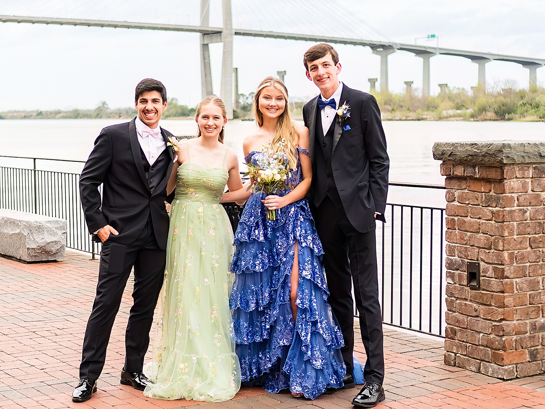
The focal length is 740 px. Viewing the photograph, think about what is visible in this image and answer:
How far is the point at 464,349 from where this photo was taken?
5108 mm

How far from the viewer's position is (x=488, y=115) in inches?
657

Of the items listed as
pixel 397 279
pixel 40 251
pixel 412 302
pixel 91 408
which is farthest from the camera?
pixel 397 279

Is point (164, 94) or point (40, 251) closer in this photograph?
point (164, 94)

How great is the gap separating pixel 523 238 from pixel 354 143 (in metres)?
1.35

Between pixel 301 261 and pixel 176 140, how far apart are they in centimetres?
111

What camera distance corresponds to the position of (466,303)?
509 centimetres

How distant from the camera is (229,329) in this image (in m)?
4.68

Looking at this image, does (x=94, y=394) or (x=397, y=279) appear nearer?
(x=94, y=394)

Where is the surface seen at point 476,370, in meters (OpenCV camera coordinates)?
(1.36, 1.11, 5.03)

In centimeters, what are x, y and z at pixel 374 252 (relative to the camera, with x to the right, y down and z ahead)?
(63, 30, 458)

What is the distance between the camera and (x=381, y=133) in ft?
14.7

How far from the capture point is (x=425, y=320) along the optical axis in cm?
1007

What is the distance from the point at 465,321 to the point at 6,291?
480 centimetres

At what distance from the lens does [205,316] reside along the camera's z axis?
15.1 feet

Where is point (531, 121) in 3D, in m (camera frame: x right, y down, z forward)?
(4.76, -1.53, 13.89)

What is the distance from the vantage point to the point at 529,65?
2630 cm

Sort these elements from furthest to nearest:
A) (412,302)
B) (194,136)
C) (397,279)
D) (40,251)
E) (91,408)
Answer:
1. (397,279)
2. (412,302)
3. (40,251)
4. (194,136)
5. (91,408)

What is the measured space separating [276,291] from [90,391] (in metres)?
1.28

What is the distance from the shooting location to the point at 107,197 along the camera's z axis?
453 cm

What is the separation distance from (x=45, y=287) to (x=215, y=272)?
12.6 ft

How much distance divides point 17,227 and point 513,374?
656cm

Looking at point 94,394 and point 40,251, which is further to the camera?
point 40,251
